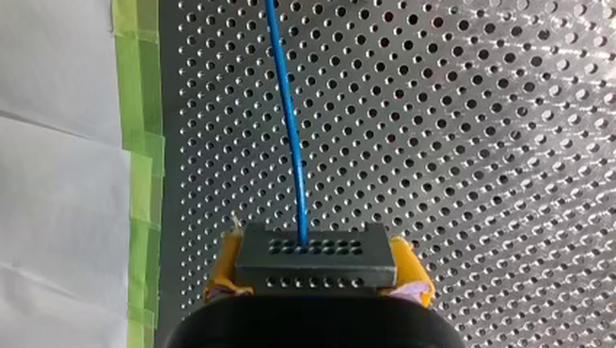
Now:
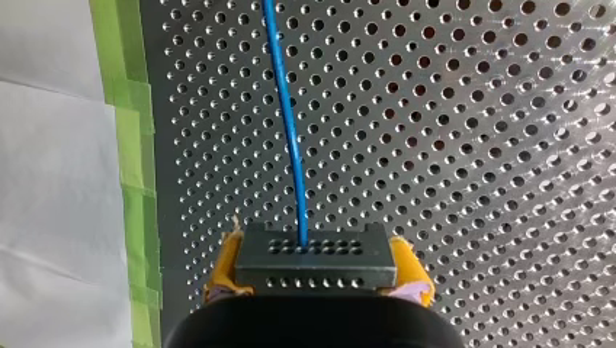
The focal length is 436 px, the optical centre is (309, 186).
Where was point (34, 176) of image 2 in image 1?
[47, 205]
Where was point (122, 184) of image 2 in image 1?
[131, 218]
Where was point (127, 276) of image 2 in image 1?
[126, 297]
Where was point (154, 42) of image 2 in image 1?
[171, 104]
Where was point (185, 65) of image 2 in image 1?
[196, 124]
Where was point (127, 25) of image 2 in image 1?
[148, 88]
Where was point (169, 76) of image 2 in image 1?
[181, 131]
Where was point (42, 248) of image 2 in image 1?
[47, 269]
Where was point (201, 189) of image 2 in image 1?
[201, 225]
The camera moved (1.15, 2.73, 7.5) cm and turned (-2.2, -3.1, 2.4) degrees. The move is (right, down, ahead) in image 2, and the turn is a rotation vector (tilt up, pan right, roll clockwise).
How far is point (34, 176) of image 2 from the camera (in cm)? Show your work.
Same point in image 1: (47, 205)
Lens distortion: small
Corrected for the turn = (47, 205) rotated by (2.2, 3.1, -2.4) degrees = (79, 198)
Parallax in x = 79 - 34 = 45 px
Pixels from centre = 79 - 309 = -230 px
Depth = (focal length * move right - pixels from centre * move ahead) / parallax = (436 * 1.15 - (-230) * 7.5) / 45 = (501.4 - (-1725)) / 45 = 2226.4 / 45 = 49.5 cm
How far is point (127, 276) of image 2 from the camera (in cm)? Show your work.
Same point in image 1: (126, 297)
Lens distortion: small
Corrected for the turn = (126, 297) rotated by (2.2, 3.1, -2.4) degrees = (159, 284)
Parallax in x = 159 - 127 = 32 px
Pixels from centre = 159 - 309 = -150 px
Depth = (focal length * move right - pixels from centre * move ahead) / parallax = (436 * 1.15 - (-150) * 7.5) / 32 = (501.4 - (-1125)) / 32 = 1626.4 / 32 = 50.8 cm
